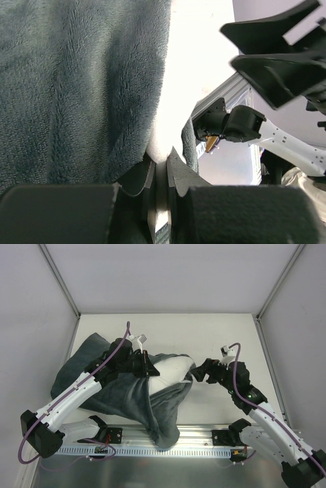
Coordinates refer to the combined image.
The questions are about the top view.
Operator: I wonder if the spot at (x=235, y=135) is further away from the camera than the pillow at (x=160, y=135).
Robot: yes
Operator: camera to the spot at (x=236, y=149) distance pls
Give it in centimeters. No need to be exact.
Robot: Depth: 79 cm.
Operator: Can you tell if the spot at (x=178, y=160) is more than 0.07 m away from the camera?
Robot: yes
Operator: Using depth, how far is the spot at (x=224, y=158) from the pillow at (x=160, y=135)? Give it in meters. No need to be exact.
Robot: Best guess: 0.67 m.
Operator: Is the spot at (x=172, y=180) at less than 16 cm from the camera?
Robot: yes
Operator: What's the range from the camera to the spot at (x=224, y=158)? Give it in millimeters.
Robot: 734 mm, roughly.
